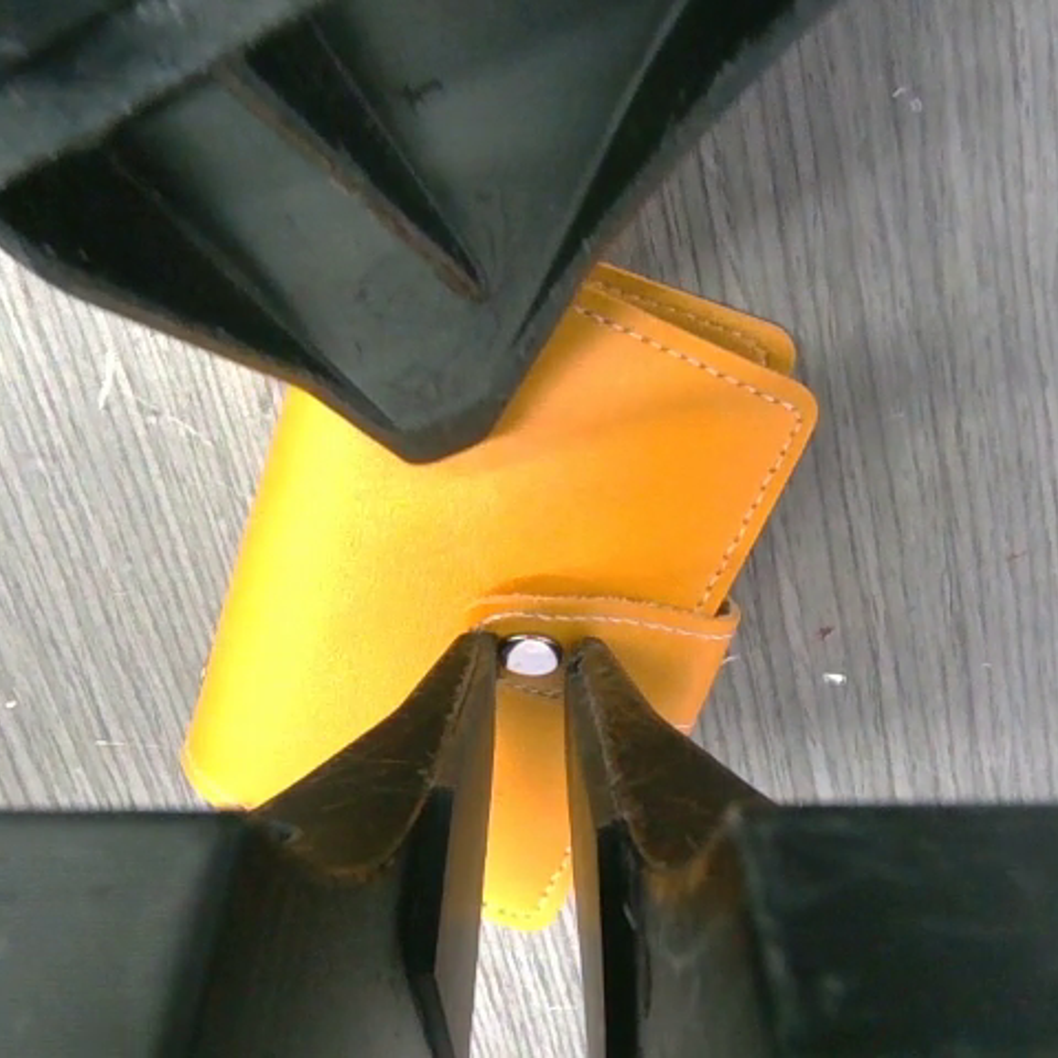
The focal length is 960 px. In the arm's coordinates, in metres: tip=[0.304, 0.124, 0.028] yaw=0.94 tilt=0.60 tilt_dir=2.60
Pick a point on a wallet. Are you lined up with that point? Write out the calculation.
Wallet: at (571, 534)
Spot straight below the gripper: (524, 656)
Error right in the image ≈ 0.007 m
Error up in the image ≈ 0.020 m
Image right, in the arm's axes = (cos(yaw), sin(yaw)) = (cos(0.94), sin(0.94)) = (0.590, 0.808)
Image up, in the arm's axes = (-sin(yaw), cos(yaw)) = (-0.808, 0.590)
Move = error right × image right + error up × image up = 0.007 × (0.590, 0.808) + 0.020 × (-0.808, 0.590) = (-0.012, 0.017) m
Target = tip + move = (0.304, 0.124) + (-0.012, 0.017) = (0.292, 0.141) m
Distance to move = √((-0.012)² + 0.017²) = 0.021 m
Lined up (within 0.02 m)? 0.021 ≥ 0.02, so no
